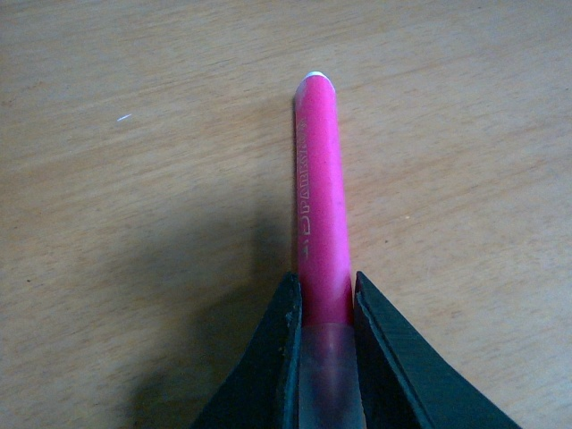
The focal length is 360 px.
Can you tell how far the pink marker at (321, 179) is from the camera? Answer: 110 mm.
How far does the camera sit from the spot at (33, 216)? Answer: Its depth is about 115 mm.
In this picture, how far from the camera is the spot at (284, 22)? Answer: Close to 170 mm.
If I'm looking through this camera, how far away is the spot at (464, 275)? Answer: 111 mm.
